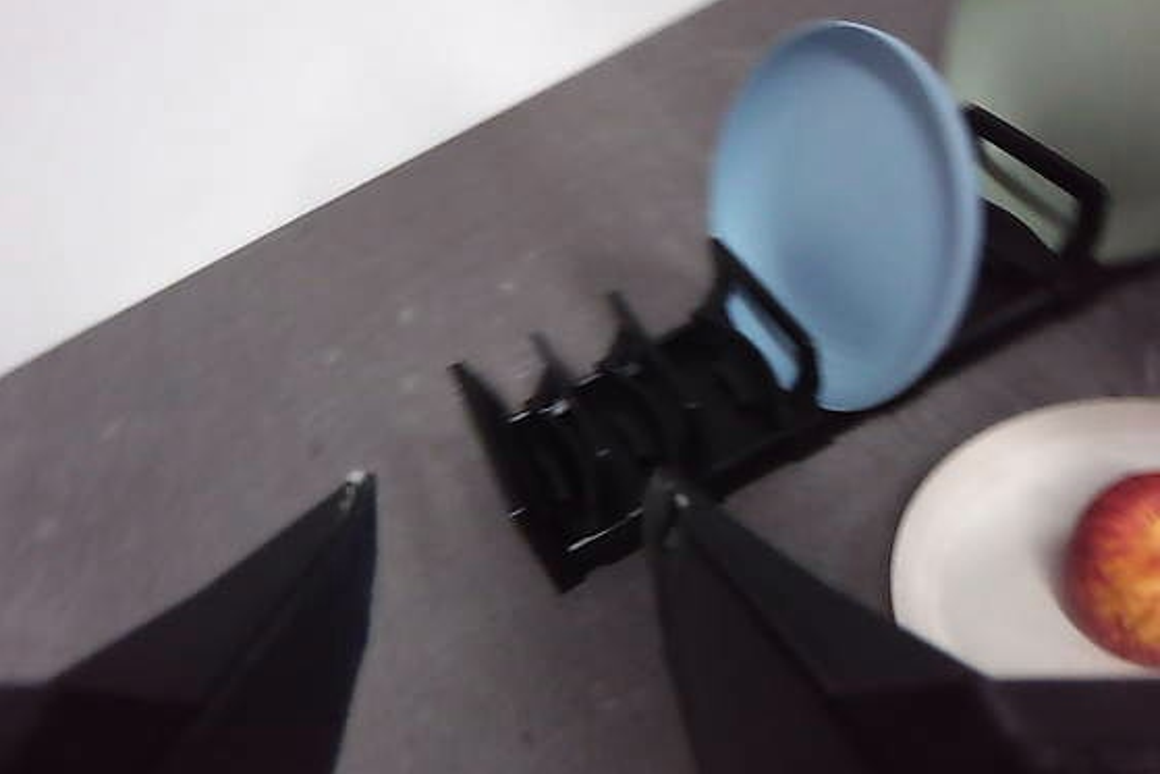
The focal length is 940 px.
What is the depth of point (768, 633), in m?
0.09
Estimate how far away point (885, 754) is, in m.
0.07
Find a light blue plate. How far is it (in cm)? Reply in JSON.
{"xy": [843, 191], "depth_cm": 50.9}
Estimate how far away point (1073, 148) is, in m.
0.52
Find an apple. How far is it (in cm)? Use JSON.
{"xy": [1111, 571], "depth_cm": 37.0}
